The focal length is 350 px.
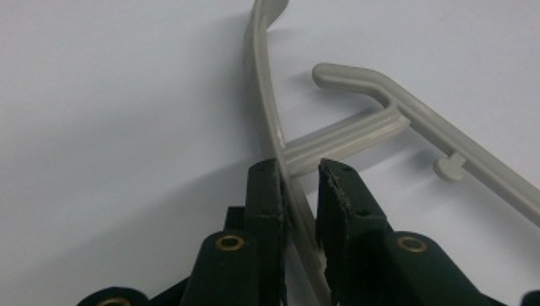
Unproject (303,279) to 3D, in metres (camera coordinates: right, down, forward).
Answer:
(0.009, 0.036, 0.096)

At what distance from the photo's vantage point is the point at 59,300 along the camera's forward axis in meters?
0.102

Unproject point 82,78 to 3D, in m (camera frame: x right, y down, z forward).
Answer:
(-0.074, -0.029, 0.136)

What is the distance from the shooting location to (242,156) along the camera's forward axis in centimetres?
12.8

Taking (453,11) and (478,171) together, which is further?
(453,11)

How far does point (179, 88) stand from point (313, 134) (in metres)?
0.057

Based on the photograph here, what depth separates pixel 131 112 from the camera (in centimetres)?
13.2

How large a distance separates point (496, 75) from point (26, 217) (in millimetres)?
203

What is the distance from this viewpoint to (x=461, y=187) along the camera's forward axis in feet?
0.414

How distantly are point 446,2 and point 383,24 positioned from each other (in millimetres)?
43

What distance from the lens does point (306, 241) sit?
0.095 meters

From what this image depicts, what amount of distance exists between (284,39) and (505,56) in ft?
0.363

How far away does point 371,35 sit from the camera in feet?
0.544

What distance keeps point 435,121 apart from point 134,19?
13.1 centimetres

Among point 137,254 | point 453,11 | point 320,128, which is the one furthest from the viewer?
point 453,11

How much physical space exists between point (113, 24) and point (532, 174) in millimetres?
188

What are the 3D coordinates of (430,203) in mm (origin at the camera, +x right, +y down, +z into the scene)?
(62, 19, 131)

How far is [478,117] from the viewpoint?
15.2cm

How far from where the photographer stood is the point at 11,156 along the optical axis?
0.119 metres

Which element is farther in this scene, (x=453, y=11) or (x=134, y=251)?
(x=453, y=11)

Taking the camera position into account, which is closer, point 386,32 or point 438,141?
point 438,141

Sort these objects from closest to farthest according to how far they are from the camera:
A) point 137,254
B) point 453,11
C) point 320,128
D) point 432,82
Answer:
point 137,254, point 320,128, point 432,82, point 453,11

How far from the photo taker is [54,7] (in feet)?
0.492
